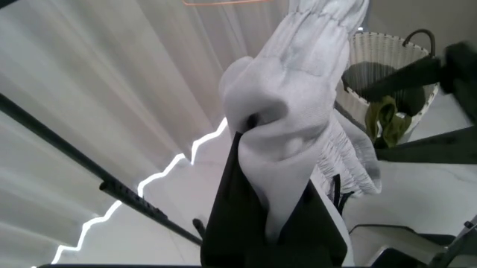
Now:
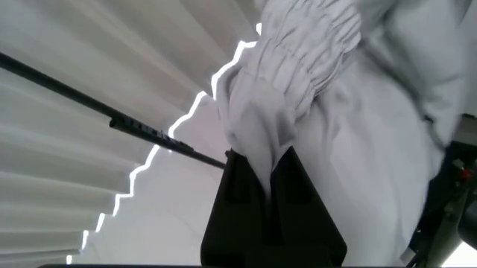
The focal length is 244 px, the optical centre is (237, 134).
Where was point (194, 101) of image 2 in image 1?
[172, 161]
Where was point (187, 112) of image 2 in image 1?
[162, 171]
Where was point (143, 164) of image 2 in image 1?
[102, 215]
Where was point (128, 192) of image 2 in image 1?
[75, 245]
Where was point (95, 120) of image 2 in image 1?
[68, 163]
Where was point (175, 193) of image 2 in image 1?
[129, 254]
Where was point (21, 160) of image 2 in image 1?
out of view
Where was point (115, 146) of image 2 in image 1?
[78, 192]
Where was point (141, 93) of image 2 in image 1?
[123, 145]
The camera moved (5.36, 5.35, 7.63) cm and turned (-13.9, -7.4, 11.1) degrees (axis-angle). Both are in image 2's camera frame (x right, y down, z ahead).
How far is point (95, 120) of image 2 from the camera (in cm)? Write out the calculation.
In image 1: (68, 163)
Lens distortion: small
Corrected for the turn = (68, 163) rotated by (13.9, 7.4, -11.1) degrees = (115, 130)
Parallax in x = 115 - 95 = 20 px
Pixels from centre = 115 - 237 = -122 px
Depth = (focal length × move right - pixels from centre × move ahead) / parallax = (244 × 5.36 - (-122) × 7.63) / 20 = (1307.84 - (-930.86)) / 20 = 2238.7 / 20 = 111.9 cm
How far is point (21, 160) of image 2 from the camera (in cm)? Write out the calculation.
In image 1: out of view, so can't triangulate
Depth ≈ 104.3 cm
